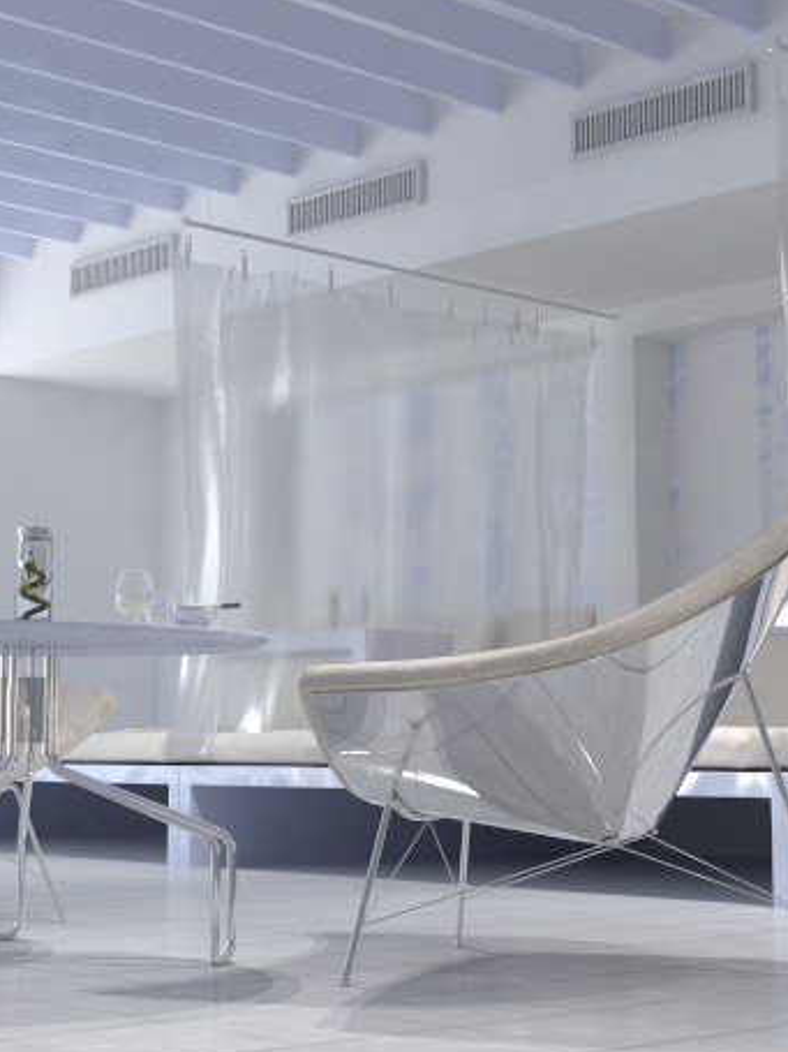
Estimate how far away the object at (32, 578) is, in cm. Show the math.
Endpoints: (35, 525), (34, 619)
Actual size ~ 16.1 cm
Apparent size = sqrt((35 - 34)**2 + (619 - 525)**2) = 94 px
Focal length ~ 2050 px
Depth = focal length * actual size / apparent size = 2050 * 16.1 / 94 = 351.1 cm
